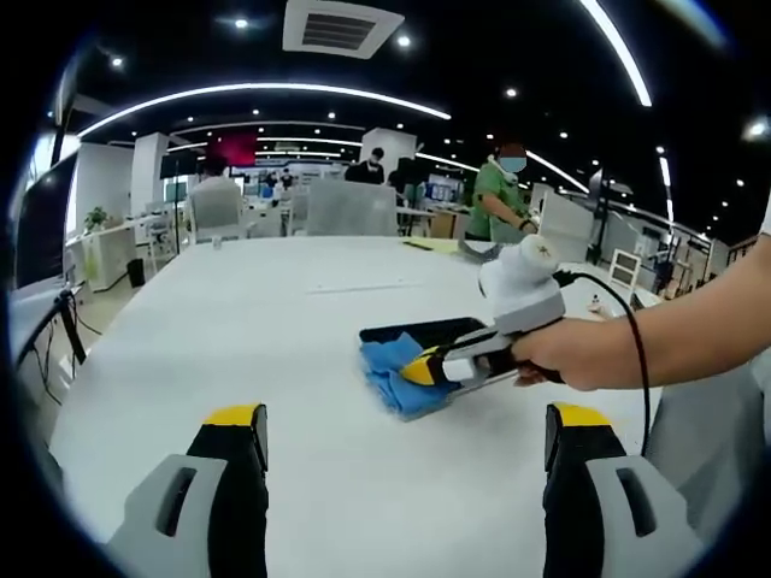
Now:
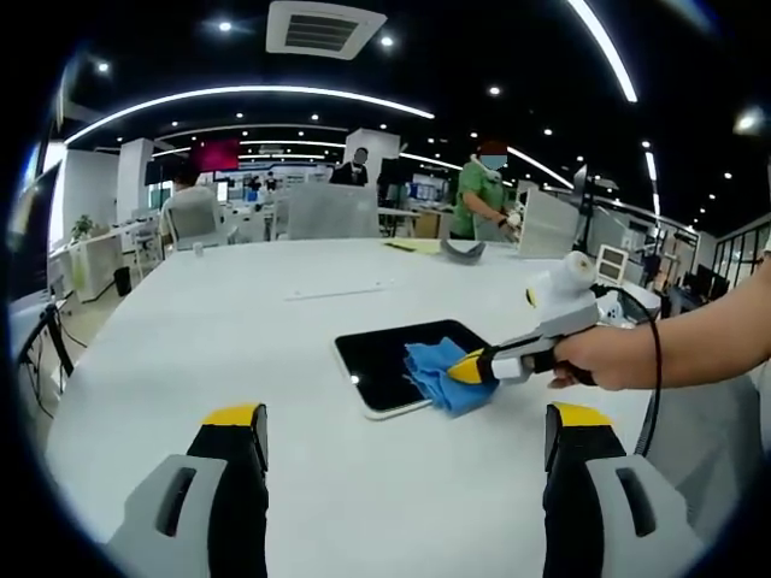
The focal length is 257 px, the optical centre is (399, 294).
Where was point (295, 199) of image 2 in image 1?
[313, 195]
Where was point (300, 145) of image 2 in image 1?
[316, 142]
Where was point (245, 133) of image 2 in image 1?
[261, 129]
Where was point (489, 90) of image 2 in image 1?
[506, 92]
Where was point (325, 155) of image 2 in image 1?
[341, 154]
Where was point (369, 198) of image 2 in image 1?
[386, 196]
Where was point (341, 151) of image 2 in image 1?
[357, 149]
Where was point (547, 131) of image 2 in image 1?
[563, 134]
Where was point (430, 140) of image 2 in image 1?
[446, 140]
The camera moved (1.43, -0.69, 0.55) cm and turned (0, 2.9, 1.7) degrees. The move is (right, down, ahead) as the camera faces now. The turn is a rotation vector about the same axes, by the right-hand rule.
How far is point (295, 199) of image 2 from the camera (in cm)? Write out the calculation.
In image 1: (313, 195)
Lens distortion: too large to triangulate
Depth ≈ 101.5 cm
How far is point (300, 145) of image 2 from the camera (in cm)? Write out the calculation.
In image 1: (316, 142)
Lens distortion: too large to triangulate
Depth ≈ 549.0 cm
